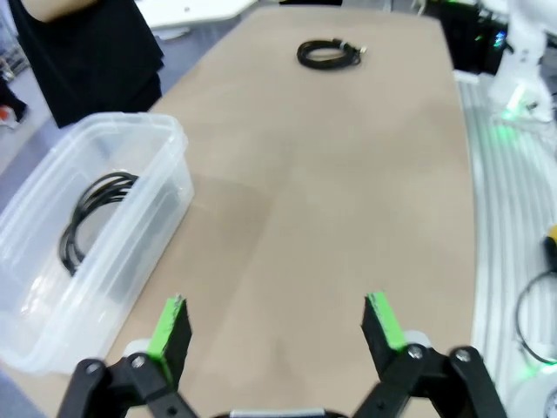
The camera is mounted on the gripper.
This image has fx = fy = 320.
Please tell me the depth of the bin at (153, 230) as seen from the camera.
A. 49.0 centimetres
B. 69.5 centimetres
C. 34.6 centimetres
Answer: C
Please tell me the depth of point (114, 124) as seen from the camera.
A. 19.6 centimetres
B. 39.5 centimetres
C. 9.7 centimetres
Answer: B
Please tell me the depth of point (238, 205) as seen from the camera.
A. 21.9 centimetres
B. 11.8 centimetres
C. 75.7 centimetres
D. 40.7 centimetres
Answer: D
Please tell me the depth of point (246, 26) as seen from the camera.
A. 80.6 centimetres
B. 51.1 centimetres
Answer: A
